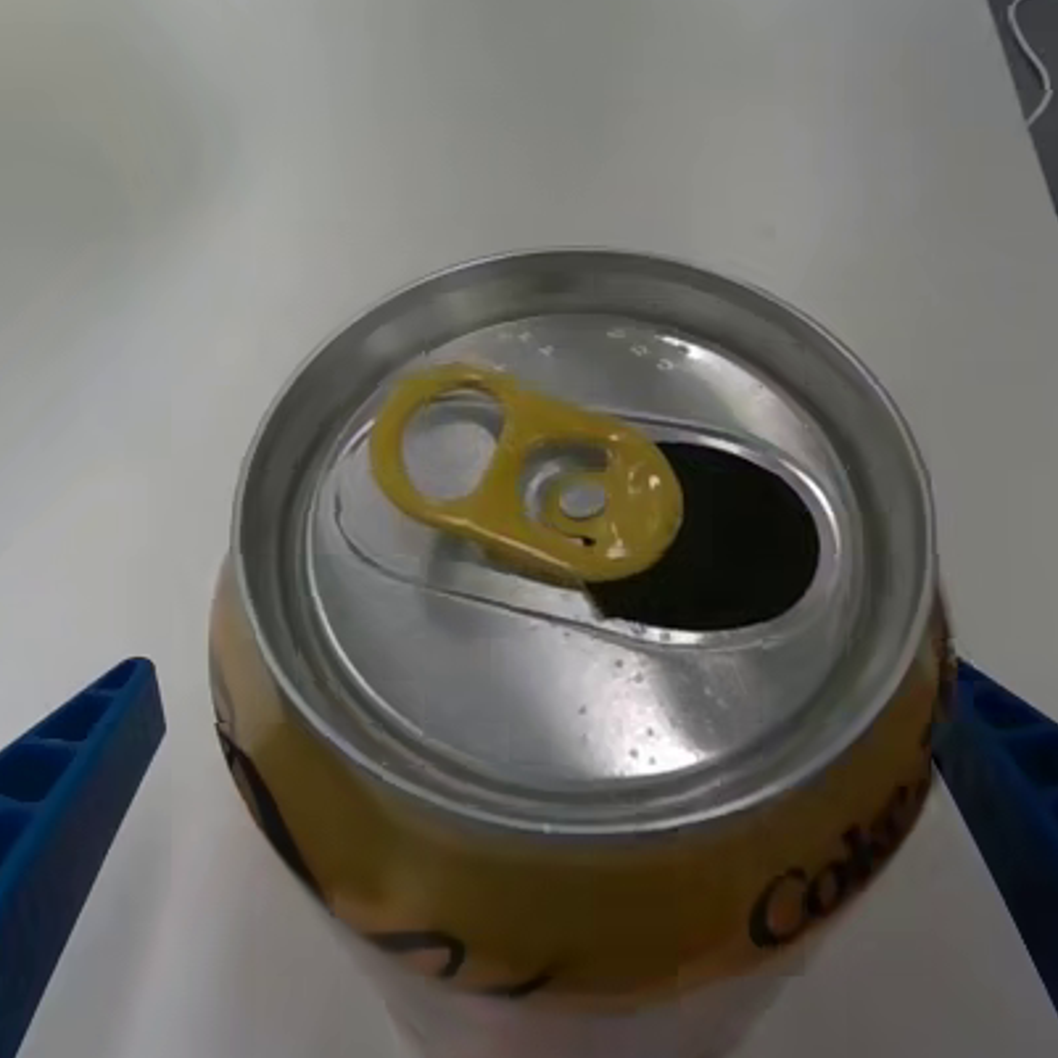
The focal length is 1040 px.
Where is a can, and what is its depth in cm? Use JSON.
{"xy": [563, 840], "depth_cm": 6.9}
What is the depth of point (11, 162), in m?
0.318
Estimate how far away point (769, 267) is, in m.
0.282
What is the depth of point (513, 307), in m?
0.096
